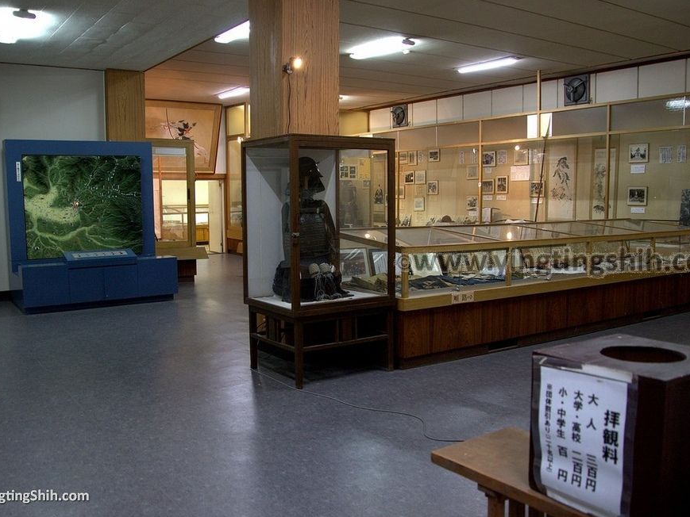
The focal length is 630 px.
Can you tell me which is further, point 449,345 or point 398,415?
point 449,345

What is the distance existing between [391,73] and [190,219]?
4.21m

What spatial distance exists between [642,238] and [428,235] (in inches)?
118

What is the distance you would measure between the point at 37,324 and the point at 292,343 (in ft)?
12.3

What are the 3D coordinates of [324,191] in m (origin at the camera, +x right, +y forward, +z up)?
(-0.18, 5.56, 0.59)

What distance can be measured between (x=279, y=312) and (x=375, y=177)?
1480mm

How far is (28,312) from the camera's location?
809cm

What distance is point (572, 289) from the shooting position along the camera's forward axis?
6698 mm

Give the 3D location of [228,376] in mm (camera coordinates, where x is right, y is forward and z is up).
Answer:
(-975, 5272, -984)

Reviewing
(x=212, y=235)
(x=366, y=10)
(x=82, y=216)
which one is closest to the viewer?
(x=366, y=10)

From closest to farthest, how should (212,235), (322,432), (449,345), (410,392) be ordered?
1. (322,432)
2. (410,392)
3. (449,345)
4. (212,235)

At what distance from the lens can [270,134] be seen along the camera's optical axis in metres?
5.49

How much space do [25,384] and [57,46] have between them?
4985 millimetres

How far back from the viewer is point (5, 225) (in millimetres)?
9131

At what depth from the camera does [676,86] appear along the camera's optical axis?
9612 millimetres

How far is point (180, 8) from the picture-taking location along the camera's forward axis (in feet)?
21.5

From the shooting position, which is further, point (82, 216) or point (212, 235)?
point (212, 235)

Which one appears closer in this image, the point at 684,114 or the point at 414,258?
the point at 414,258

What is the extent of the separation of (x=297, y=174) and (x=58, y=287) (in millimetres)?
4842

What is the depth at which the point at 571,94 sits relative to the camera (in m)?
10.8

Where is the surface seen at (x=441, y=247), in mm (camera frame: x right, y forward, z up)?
(850, 5607, 95)

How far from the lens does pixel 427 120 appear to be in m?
13.6

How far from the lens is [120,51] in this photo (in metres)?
8.41
